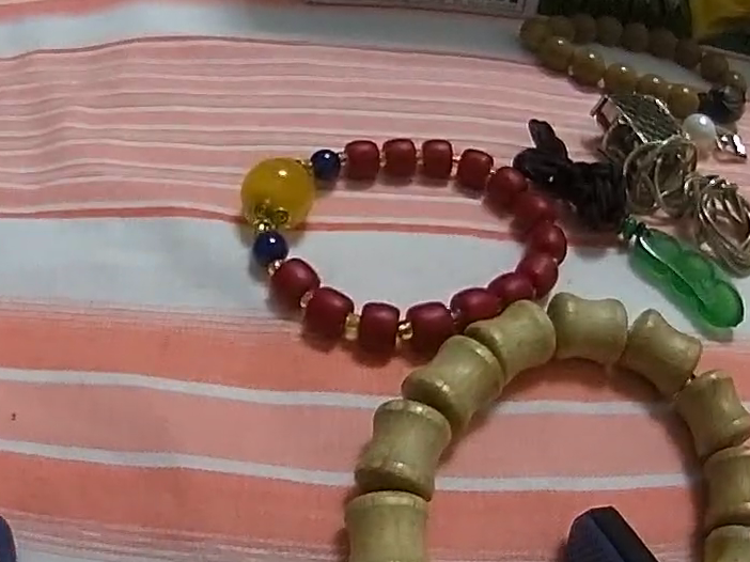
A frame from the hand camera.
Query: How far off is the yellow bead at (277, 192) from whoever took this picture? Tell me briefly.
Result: I'd estimate 14.6 cm.
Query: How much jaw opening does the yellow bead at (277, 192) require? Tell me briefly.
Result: My estimate is 1.7 cm.
